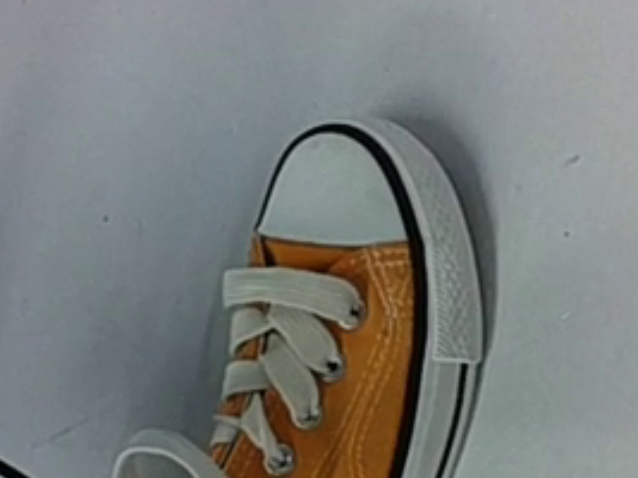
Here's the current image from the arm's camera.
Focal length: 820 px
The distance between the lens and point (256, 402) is 24.9cm.
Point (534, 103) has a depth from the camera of 26.9cm.
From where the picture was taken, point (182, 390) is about 36.6cm away.
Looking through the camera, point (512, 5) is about 28.6cm away.
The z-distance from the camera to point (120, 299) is 42.2cm.
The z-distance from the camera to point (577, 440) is 22.9cm.
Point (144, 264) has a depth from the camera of 41.1cm.
